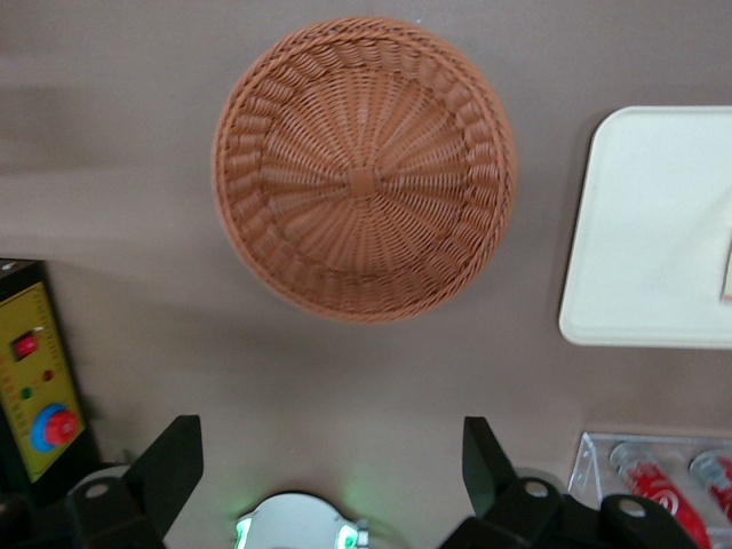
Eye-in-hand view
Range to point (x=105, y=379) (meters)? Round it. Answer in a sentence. The z-distance from the camera to point (x=105, y=379) is 0.61 m.
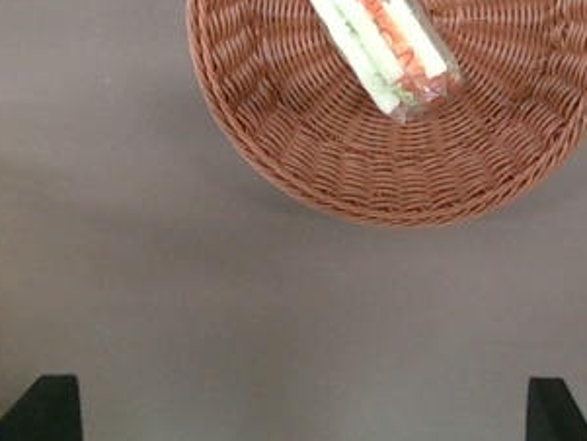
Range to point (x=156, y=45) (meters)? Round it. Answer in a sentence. The z-distance from the camera to point (x=156, y=45) is 0.57 m.
